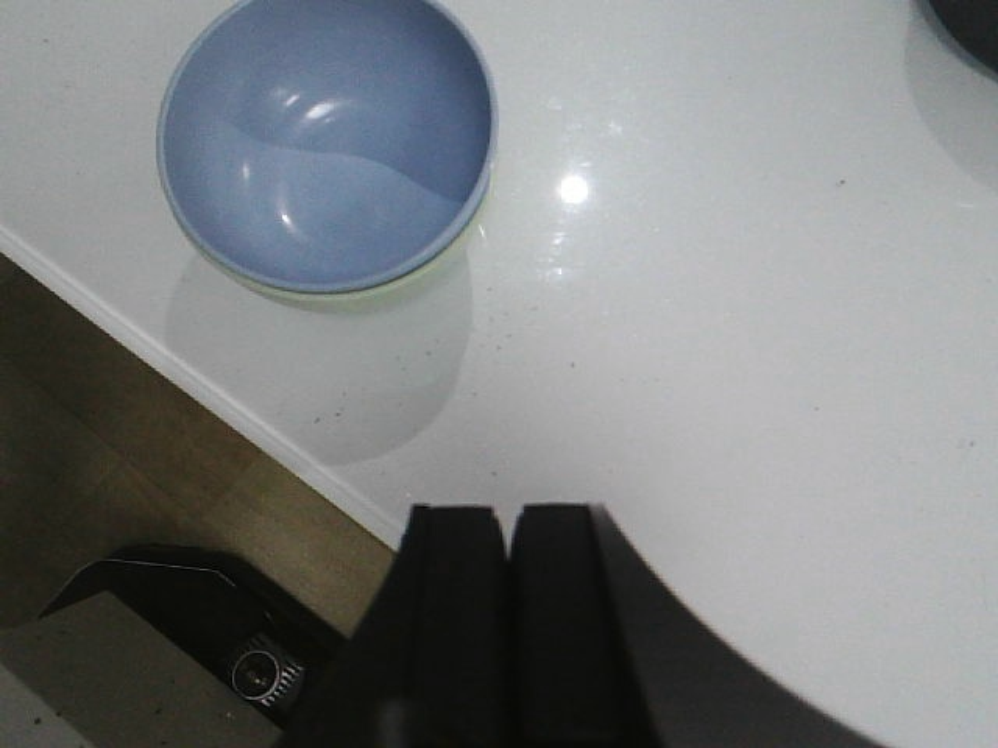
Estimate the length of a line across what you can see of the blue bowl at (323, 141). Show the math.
Real size ≈ 12.9 cm
Edges: (158, 147), (490, 147)
Size in the image = 490 - 158 = 332 px
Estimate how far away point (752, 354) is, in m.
0.349
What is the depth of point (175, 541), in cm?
107.1
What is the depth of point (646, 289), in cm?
35.9
